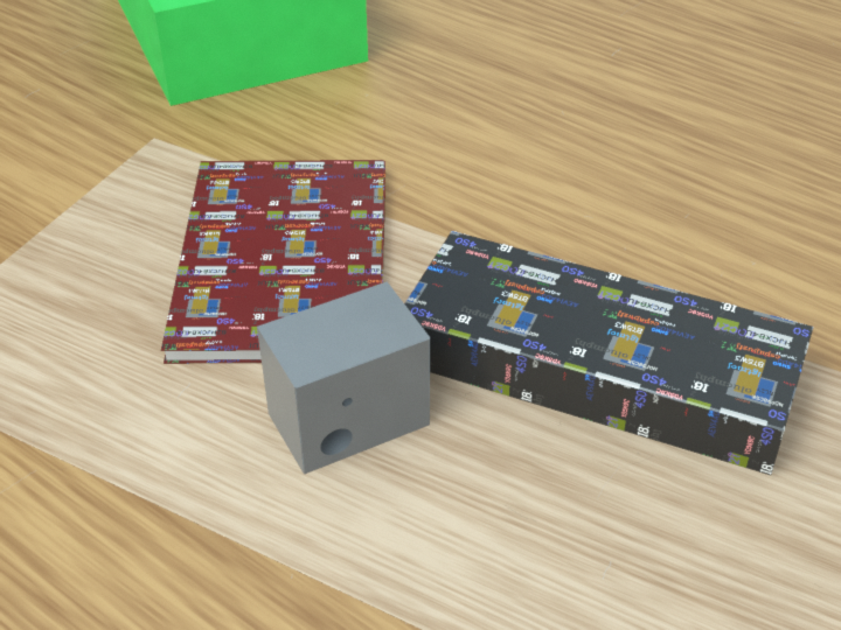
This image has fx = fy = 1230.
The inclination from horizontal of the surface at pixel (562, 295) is 0°.
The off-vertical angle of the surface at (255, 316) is 90°.
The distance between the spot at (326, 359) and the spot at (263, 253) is 0.16 metres.
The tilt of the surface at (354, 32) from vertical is 0°.
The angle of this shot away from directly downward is 47°.
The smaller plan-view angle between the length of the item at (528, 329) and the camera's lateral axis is 23°.
